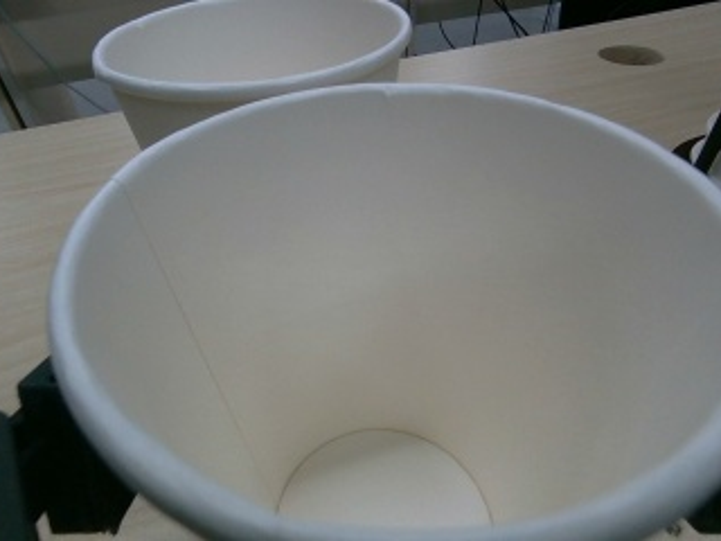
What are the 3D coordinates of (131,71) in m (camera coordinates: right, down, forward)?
(-0.067, -0.058, 0.139)

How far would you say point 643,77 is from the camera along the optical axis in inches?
14.88

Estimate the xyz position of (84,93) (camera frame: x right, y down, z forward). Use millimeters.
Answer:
(-833, -533, 1425)

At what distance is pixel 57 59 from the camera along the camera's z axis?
114.7cm

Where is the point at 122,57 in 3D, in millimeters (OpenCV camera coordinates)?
(-68, -61, 136)

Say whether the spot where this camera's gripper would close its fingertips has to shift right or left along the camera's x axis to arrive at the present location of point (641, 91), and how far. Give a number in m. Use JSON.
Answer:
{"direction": "right", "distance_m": 0.197}

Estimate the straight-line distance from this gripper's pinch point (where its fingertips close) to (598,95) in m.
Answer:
0.322

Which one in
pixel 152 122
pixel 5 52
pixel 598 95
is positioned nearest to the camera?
pixel 152 122

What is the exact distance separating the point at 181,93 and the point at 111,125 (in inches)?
11.66

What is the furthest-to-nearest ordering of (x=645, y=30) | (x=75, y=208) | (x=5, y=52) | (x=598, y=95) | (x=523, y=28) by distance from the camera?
(x=523, y=28), (x=5, y=52), (x=645, y=30), (x=598, y=95), (x=75, y=208)

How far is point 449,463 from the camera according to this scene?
14.6cm

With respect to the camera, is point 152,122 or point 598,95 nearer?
point 152,122

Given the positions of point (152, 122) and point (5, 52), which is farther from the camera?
point (5, 52)

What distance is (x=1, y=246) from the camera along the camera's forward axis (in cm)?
24.2

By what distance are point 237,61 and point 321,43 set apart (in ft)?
0.098

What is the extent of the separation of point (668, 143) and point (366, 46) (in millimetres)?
235

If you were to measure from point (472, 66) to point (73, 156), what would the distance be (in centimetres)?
31.6

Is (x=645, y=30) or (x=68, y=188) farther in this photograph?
(x=645, y=30)

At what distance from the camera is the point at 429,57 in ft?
1.428

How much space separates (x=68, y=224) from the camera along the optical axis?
257 millimetres

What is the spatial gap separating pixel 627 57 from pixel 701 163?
0.745ft

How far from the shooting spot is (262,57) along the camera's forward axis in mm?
169

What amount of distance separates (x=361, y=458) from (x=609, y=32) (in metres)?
0.480

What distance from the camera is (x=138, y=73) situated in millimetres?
142

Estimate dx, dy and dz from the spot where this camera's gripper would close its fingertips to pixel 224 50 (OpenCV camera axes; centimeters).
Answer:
(-5.0, -8.3, 5.1)

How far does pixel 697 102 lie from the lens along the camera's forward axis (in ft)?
1.120
